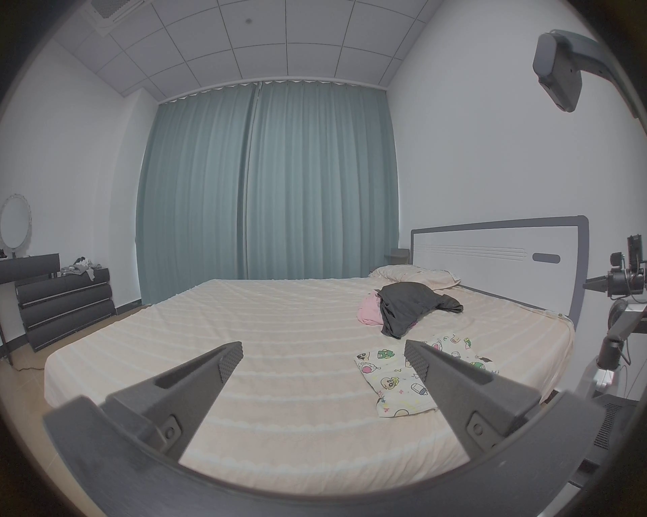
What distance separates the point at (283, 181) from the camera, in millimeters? Estimated at 1722 mm.
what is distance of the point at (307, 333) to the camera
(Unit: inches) It's 23.5 in away.
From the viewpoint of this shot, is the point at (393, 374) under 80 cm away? yes
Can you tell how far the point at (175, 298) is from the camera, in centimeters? Roughly 88.1 cm.
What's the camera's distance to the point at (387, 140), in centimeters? It's roughly 184.9 cm from the lens.
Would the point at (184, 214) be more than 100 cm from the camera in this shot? yes
